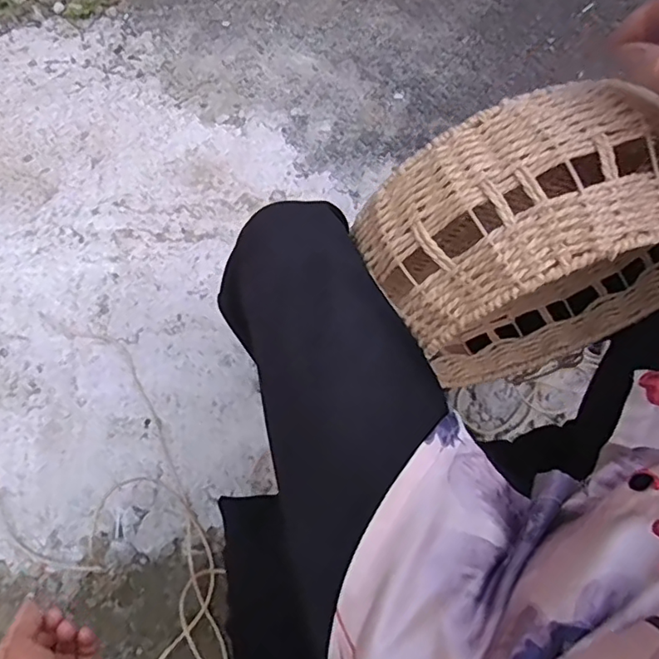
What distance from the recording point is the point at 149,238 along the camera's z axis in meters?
0.95

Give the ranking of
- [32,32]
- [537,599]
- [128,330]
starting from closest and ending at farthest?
[537,599]
[128,330]
[32,32]

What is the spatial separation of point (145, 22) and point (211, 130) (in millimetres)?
381

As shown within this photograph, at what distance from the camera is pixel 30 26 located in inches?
44.41

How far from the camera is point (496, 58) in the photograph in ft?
4.21

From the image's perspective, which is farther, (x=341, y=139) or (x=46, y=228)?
(x=341, y=139)

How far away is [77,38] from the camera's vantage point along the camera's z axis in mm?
1123

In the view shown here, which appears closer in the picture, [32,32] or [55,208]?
[55,208]

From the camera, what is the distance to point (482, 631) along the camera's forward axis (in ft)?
1.04

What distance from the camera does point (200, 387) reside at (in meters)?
0.85

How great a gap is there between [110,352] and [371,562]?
63.4 centimetres

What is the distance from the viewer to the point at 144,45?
113.8 cm

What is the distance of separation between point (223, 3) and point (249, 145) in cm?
46.0

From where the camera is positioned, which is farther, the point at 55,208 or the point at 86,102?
the point at 86,102

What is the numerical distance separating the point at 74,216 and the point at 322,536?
790mm

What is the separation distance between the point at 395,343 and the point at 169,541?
0.55 m

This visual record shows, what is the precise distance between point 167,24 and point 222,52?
0.529ft

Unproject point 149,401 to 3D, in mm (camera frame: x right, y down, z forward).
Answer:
(-276, 104, 833)

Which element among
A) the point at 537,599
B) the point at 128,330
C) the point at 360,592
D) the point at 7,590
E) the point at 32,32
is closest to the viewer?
the point at 537,599

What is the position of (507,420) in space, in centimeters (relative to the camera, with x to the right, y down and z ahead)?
(27.5, 13.5, 89.3)

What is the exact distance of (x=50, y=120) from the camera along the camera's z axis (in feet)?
3.37

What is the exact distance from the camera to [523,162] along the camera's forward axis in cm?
34.0

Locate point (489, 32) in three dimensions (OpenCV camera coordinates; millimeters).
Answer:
(403, -758, 1321)
